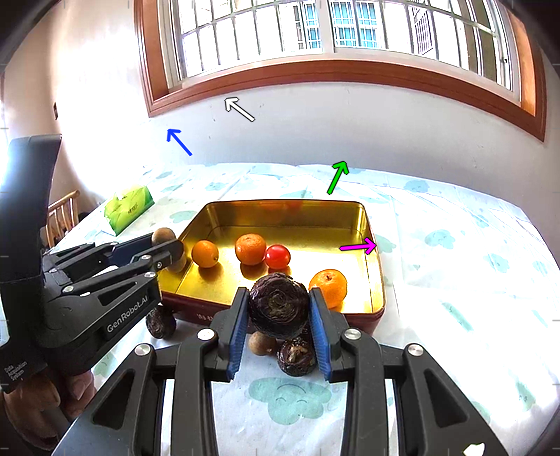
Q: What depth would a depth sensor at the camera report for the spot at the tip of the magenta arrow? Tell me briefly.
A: The spot at the tip of the magenta arrow sits about 21.3 centimeters away.
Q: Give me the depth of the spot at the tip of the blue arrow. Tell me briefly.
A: It's roughly 75.2 centimeters from the lens.
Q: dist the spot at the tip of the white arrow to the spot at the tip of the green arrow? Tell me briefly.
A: Looks like 43.5 centimeters.
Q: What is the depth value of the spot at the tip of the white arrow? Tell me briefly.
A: Depth: 59.9 centimeters.
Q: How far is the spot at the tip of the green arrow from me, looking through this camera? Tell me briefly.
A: The camera is 60.3 centimeters from the spot at the tip of the green arrow.
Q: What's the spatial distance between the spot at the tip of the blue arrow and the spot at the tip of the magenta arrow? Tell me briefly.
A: Around 91.1 centimeters, point to point.
